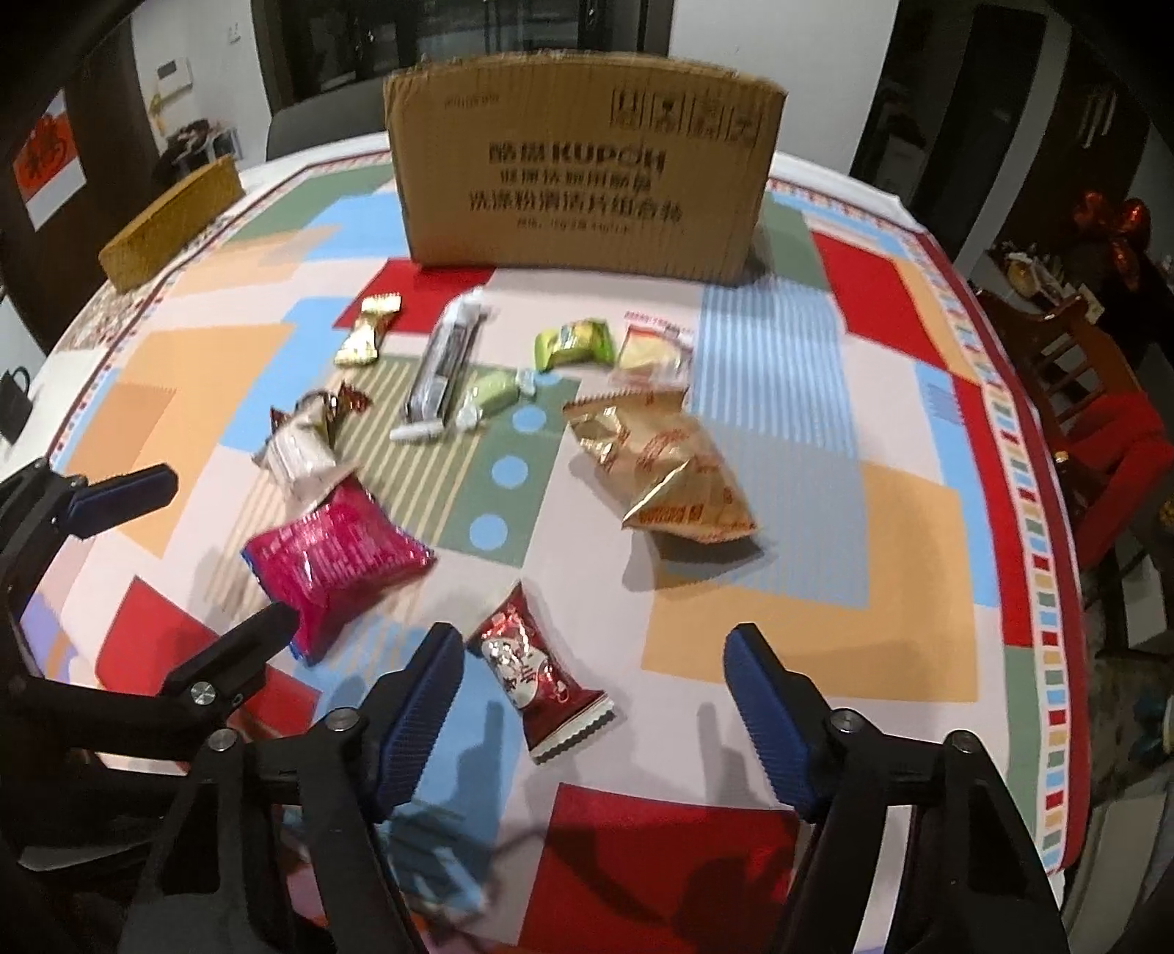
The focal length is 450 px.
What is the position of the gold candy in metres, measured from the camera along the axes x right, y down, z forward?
(-0.141, -0.109, 0.242)
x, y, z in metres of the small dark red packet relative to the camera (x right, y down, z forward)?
(-0.020, 0.056, 0.148)
